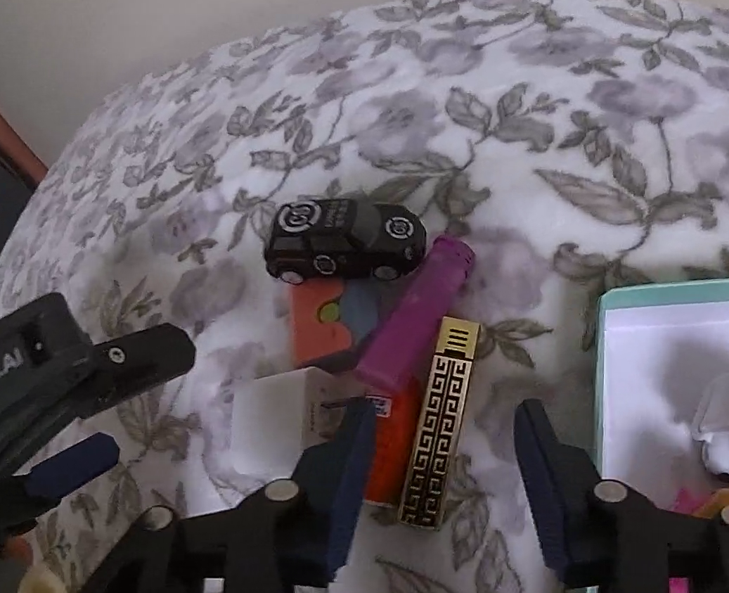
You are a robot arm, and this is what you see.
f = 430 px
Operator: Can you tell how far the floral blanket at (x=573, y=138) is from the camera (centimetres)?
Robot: 20.3 cm
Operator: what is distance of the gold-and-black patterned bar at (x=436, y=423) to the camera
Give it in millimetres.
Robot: 149 mm
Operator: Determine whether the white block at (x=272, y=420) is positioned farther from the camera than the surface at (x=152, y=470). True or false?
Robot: false
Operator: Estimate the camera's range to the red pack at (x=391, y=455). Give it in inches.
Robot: 6.0 in
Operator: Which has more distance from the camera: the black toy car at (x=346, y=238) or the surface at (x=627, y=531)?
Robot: the black toy car at (x=346, y=238)
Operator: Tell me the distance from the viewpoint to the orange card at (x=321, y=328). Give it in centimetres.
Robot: 18.7 cm
